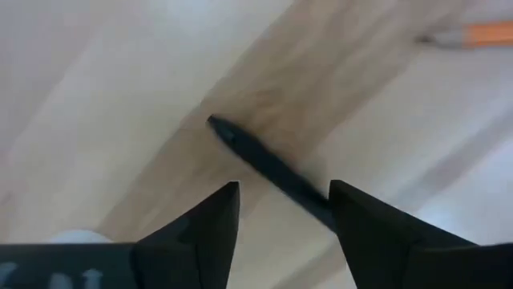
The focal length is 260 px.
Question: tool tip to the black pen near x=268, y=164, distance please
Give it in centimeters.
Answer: 1.5

